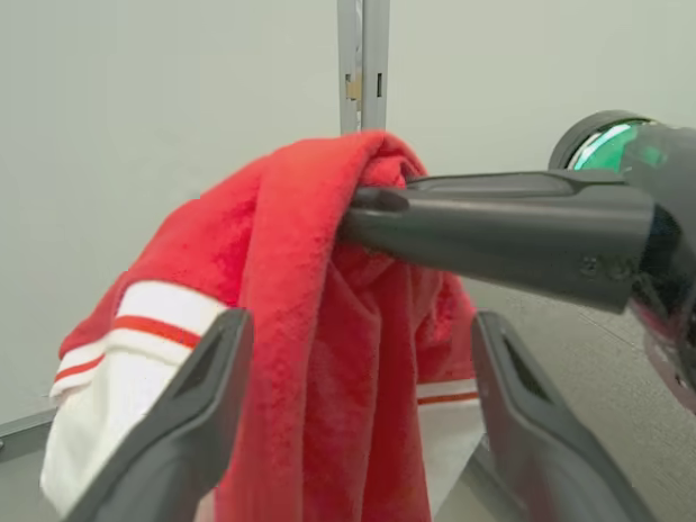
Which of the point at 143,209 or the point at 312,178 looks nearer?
the point at 312,178

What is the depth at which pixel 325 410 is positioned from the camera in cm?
13.5

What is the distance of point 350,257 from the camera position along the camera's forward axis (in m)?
0.14

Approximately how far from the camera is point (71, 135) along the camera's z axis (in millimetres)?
719

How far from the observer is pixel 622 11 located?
1.10 m

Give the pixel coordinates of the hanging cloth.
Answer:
[312, 419]

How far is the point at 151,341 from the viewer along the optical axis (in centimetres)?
13.3

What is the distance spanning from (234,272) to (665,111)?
1394mm

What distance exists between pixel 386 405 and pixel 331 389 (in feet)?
0.07

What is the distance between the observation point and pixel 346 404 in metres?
0.14

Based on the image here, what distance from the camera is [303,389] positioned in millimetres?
117

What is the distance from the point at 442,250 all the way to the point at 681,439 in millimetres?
436

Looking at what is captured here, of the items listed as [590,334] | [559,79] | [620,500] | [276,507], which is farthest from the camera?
[559,79]

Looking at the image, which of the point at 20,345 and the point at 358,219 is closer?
the point at 358,219

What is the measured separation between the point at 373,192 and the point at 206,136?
72.0cm

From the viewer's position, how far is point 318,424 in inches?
5.30

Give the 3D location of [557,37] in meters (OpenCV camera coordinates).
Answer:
(0.377, -0.399, 1.044)

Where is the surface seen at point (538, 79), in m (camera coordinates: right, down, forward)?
(0.350, -0.331, 1.060)
